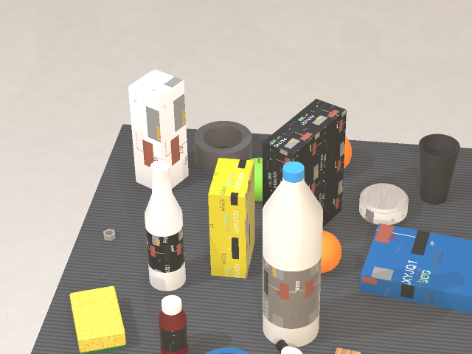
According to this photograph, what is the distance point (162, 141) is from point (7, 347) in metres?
1.241

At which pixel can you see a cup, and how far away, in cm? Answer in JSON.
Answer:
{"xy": [436, 167], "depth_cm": 200.8}

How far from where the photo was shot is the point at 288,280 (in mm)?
1703

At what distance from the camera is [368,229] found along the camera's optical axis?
2.013 m

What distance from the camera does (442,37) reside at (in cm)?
434.4

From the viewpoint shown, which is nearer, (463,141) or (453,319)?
(453,319)

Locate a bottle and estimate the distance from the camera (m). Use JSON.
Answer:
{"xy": [291, 260], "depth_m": 1.680}

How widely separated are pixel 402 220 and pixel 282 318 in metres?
0.378

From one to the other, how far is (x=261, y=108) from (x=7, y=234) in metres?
1.018

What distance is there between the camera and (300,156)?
185.2cm

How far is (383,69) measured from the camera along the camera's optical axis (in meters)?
4.167

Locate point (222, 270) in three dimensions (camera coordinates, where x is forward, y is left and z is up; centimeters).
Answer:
(191.1, 2.3, -15.4)

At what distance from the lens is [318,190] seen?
1.953 meters

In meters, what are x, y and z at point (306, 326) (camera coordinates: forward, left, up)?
(1.766, -0.107, -0.228)

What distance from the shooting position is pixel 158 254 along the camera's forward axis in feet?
6.060

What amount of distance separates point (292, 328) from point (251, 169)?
27.4cm

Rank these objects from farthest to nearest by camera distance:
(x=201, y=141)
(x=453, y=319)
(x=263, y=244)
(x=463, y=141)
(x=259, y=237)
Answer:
(x=463, y=141), (x=201, y=141), (x=259, y=237), (x=453, y=319), (x=263, y=244)

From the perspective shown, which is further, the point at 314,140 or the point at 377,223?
the point at 377,223

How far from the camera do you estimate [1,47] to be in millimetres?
4336
